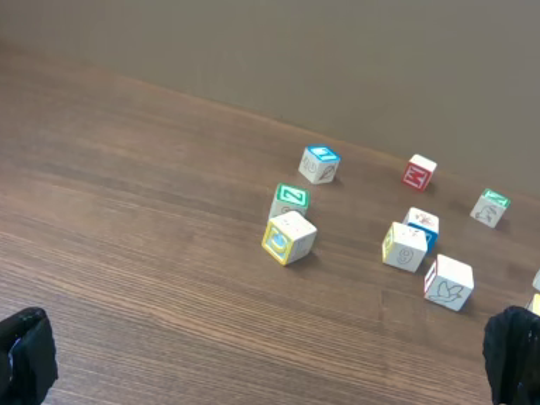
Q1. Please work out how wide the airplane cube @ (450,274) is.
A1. Around 3.6 centimeters.

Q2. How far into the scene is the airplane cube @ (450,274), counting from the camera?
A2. Around 37.4 centimeters.

